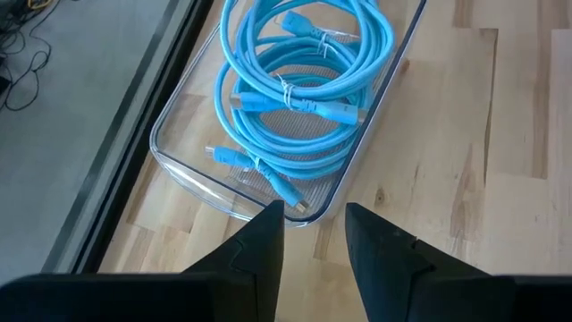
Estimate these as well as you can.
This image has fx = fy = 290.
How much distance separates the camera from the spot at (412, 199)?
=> 26 centimeters
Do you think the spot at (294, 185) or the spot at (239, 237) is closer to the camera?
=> the spot at (239, 237)
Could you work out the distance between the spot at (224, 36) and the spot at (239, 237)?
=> 22 centimeters
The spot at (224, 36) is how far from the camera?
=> 25 centimeters
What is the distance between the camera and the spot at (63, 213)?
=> 156 centimeters
